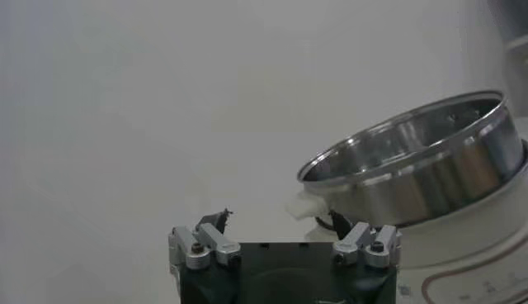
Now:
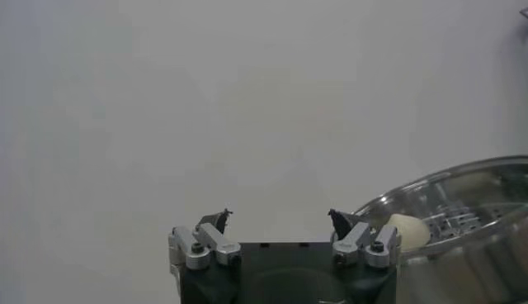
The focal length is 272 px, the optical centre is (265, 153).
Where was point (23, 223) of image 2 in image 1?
out of view
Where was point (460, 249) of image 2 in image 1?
[411, 167]
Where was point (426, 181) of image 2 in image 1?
[391, 123]
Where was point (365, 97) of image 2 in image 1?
[338, 46]
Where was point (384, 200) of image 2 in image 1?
[351, 142]
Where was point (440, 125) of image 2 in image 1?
[408, 77]
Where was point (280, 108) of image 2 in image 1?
[253, 54]
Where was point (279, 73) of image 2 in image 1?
[251, 16]
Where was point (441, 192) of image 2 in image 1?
[404, 133]
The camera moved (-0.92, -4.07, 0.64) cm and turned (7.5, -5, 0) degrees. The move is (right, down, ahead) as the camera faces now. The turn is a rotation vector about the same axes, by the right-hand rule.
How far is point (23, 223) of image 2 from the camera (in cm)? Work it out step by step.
In image 1: out of view, so can't triangulate
Depth by eye ≈ 59.1 cm
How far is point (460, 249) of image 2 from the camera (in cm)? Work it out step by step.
In image 1: (411, 167)
Lens distortion: small
Without the rotation = (411, 167) rotated by (-7.5, 5, 0) degrees = (446, 205)
Shift in y = 205 − 249 = -44 px
Pixels from centre = 205 − 153 = 52 px
Depth = (focal length × move down − pixels from centre × move ahead) / shift = (272 × (-4.07) − 52 × 0.64) / (-44) = (-1107.04 − 33.28) / (-44) = -1140.32 / (-44) = 25.9 cm
